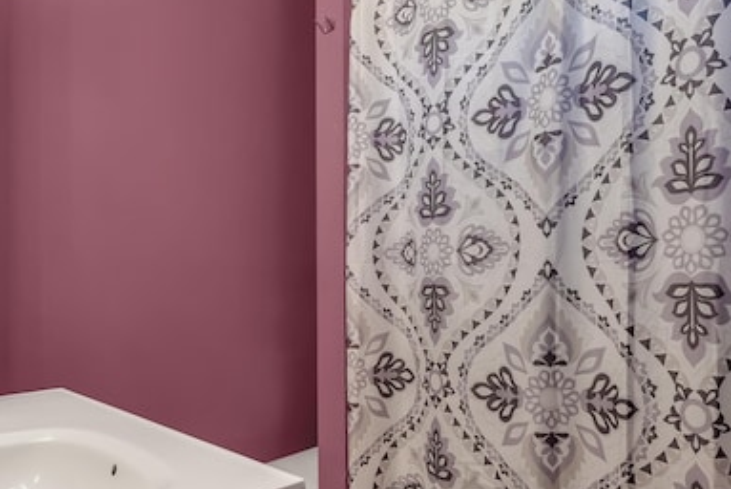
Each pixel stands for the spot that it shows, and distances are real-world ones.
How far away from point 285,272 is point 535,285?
3.70ft

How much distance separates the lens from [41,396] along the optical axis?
1268mm

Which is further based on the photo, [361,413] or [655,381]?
[361,413]

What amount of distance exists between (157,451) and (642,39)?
1022 millimetres

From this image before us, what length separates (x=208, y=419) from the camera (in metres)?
1.82

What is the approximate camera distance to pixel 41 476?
0.99m

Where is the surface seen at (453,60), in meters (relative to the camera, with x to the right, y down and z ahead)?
(0.19, -0.39, 1.23)

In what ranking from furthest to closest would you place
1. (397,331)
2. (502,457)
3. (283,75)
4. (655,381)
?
(283,75) → (397,331) → (502,457) → (655,381)

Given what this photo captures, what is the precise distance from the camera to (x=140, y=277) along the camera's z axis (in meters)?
1.66

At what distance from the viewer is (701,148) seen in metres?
0.86

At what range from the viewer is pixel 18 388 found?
56.3 inches

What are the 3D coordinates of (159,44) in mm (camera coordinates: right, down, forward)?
(-581, -564, 1692)

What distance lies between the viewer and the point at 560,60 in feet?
3.44

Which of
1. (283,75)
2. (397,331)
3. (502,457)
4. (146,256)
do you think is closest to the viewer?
(502,457)

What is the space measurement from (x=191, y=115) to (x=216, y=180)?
0.20 m

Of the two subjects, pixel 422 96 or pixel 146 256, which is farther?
pixel 146 256

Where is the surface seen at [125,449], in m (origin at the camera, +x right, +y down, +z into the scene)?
(-0.38, 0.32, 0.92)

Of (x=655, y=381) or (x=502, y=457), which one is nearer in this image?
(x=655, y=381)

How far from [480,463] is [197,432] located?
0.99 meters

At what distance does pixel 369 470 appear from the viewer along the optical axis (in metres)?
1.37

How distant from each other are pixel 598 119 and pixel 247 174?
3.95 feet

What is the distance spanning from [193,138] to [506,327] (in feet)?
3.71

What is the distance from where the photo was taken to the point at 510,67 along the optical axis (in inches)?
44.6
